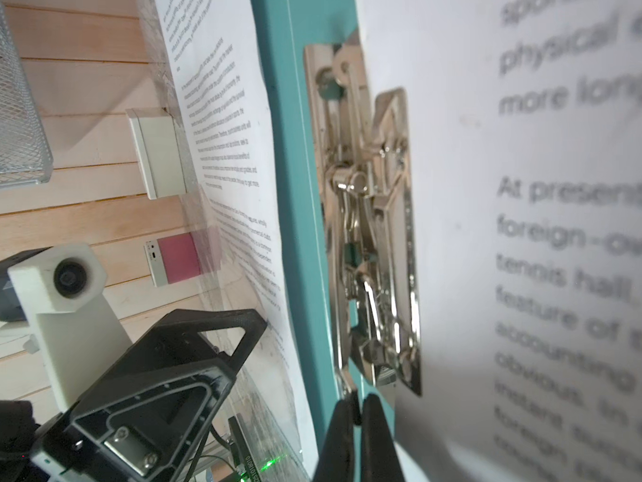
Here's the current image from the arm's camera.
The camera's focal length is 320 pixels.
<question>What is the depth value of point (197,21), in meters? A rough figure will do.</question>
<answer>0.18 m.</answer>
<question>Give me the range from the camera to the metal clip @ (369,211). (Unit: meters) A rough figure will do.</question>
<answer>0.07 m.</answer>
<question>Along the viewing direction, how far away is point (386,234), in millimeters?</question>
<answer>72 mm.</answer>
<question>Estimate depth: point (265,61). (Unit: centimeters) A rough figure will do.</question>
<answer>11 cm.</answer>
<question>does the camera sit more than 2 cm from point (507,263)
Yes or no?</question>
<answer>Yes.</answer>
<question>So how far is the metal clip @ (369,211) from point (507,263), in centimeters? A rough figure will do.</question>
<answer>3 cm.</answer>
